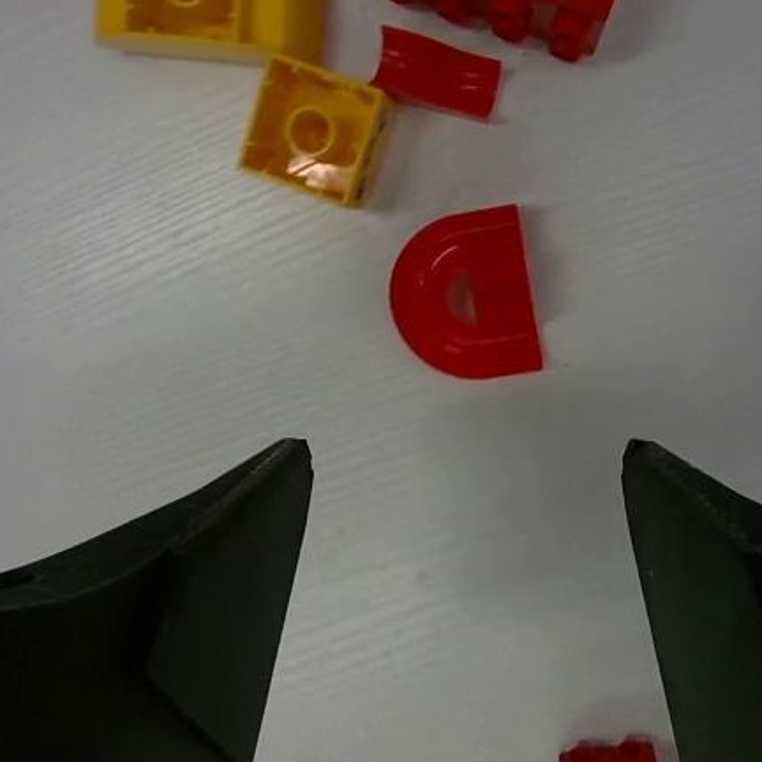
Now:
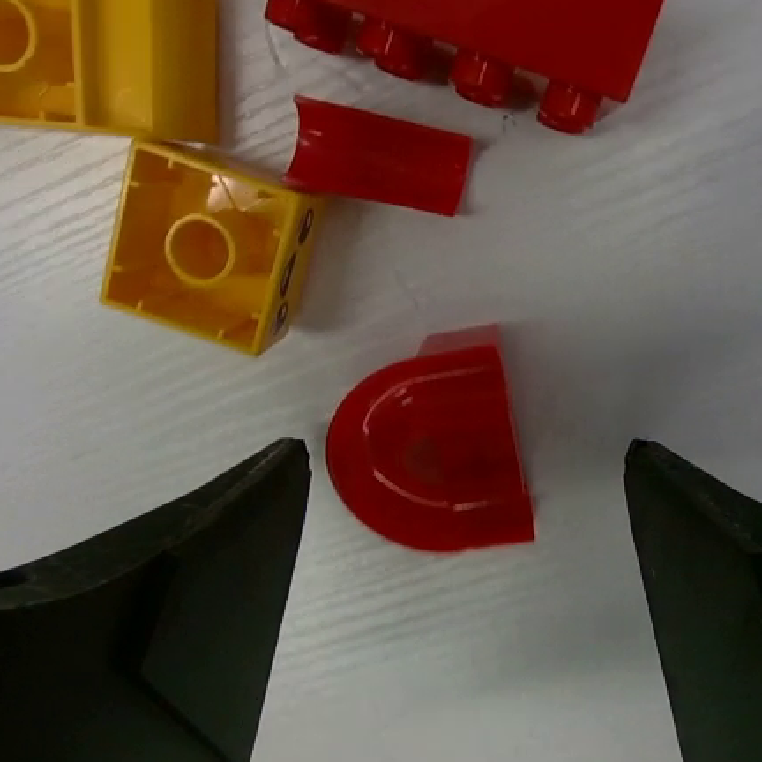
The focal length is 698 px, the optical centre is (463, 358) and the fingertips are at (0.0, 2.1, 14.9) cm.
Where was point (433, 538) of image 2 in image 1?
[466, 367]
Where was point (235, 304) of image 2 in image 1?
[331, 176]
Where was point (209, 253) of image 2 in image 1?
[316, 135]
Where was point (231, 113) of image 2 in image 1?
[330, 58]
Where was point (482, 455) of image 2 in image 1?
[506, 297]
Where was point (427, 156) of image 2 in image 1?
[469, 73]
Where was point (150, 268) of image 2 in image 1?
[274, 144]
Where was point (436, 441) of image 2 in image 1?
[471, 284]
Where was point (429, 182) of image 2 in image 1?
[470, 92]
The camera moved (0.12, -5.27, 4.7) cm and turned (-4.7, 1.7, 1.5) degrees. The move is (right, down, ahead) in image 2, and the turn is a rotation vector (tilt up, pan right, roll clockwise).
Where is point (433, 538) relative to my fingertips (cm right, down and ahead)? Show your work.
Same point in image 1: (466, 367)
Lens distortion: small
Corrected for the turn = (466, 367) rotated by (4.7, -1.7, -1.5) degrees = (445, 310)
Shift in y = 310 − 538 = -228 px
Pixels from centre = 310 − 358 = -48 px
Depth = (focal length × move down − pixels from centre × move ahead) ÷ shift = (698 × (-5.27) − (-48) × 4.7) ÷ (-228) = (-3678.46 − (-225.6)) ÷ (-228) = -3452.86 ÷ (-228) = 15.1 cm
Right of the camera = (x − centre x) × depth ÷ focal length = (433 − 463) × 15.1 ÷ 698 = -0.6 cm
Down from the camera = (y − centre y) × depth ÷ focal length = (538 − 358) × 15.1 ÷ 698 = 3.9 cm
Offset = (right, down, depth) − fingertips = (-0.6, 3.9, 15.1) − (0.0, 2.1, 14.9) = (-0.6, 1.8, 0.2) cm
Between the fingers? maybe
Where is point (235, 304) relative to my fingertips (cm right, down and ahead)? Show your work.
Same point in image 1: (331, 176)
Lens distortion: small
Corrected for the turn = (331, 176) rotated by (4.7, -1.7, -1.5) degrees = (300, 116)
Shift in y = 116 − 304 = -188 px
Pixels from centre = 116 − 358 = -242 px
Depth = (focal length × move down − pixels from centre × move ahead) ÷ shift = (698 × (-5.27) − (-242) × 4.7) ÷ (-188) = (-3678.46 − (-1137.4)) ÷ (-188) = -2541.06 ÷ (-188) = 13.5 cm
Right of the camera = (x − centre x) × depth ÷ focal length = (235 − 463) × 13.5 ÷ 698 = -4.4 cm
Down from the camera = (y − centre y) × depth ÷ focal length = (304 − 358) × 13.5 ÷ 698 = -1.0 cm
Offset = (right, down, depth) − fingertips = (-4.4, -1.0, 13.5) − (0.0, 2.1, 14.9) = (-4.4, -3.1, -1.4) cm
Between the fingers? no
